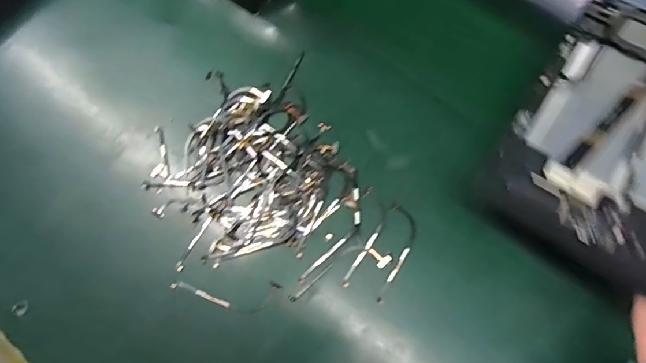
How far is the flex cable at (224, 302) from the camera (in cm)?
36.2
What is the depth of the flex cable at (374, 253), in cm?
37.4
